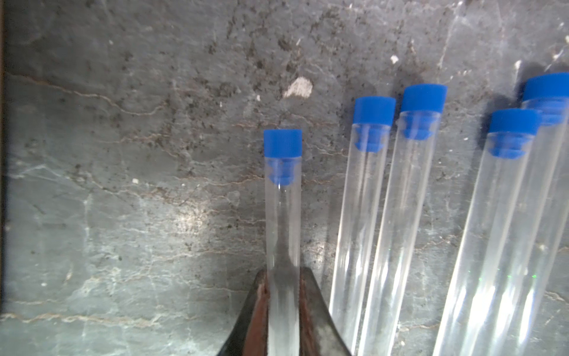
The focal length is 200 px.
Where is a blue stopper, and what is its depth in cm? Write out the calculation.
Location: (373, 110)
Edge pixels: (353, 122), (391, 125)
Apparent span = √((391 − 353)² + (125 − 122)²) = 38 px
Actual span ≈ 1.5 cm
Depth = focal length × actual span / apparent span = 200 × 1.5 / 38 = 7.9 cm
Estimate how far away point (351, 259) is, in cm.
10.2
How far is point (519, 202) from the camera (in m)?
0.109
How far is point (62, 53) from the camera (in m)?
0.076
